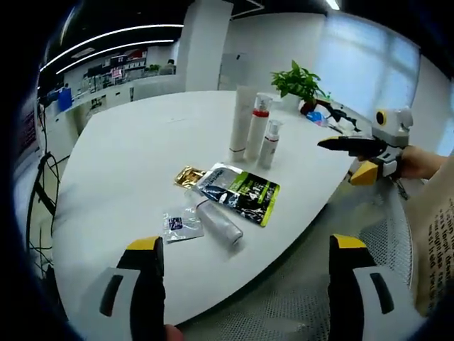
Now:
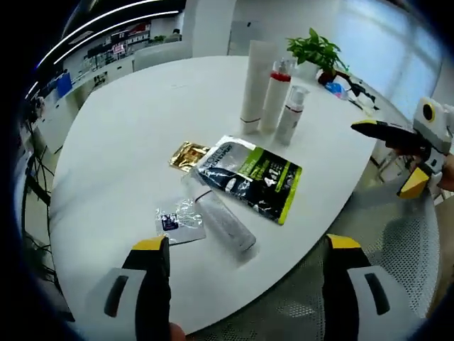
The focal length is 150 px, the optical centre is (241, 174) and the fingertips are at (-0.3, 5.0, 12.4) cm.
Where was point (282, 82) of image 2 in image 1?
[262, 118]
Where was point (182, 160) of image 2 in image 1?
[184, 180]
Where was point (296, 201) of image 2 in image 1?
[276, 210]
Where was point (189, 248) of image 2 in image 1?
[189, 244]
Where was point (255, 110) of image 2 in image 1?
[241, 142]
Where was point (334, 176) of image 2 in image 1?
[309, 191]
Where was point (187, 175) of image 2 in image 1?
[189, 190]
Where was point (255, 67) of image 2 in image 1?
[241, 107]
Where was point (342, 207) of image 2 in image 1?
[317, 214]
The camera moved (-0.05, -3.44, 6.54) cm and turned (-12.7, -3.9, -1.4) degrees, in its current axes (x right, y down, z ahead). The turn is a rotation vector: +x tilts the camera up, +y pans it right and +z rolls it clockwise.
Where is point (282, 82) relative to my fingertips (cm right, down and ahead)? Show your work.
Same point in image 1: (262, 118)
Lens distortion: too large to triangulate
Depth: about 23.1 cm
Right of the camera: about 7.5 cm
Down from the camera: about -16.8 cm
Offset = (right, down, depth) - fingertips = (7.5, -16.8, 23.1) - (-0.3, 5.0, 12.4) = (7.8, -21.8, 10.7) cm
Between the fingers? no
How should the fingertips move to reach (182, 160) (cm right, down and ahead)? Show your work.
Same point in image 1: (184, 180)
Lens distortion: too large to triangulate
Depth: about 23.7 cm
Right of the camera: about -9.9 cm
Down from the camera: about -2.4 cm
Offset = (right, down, depth) - fingertips = (-9.9, -2.4, 23.7) - (-0.3, 5.0, 12.4) = (-9.6, -7.4, 11.3) cm
Between the fingers? no
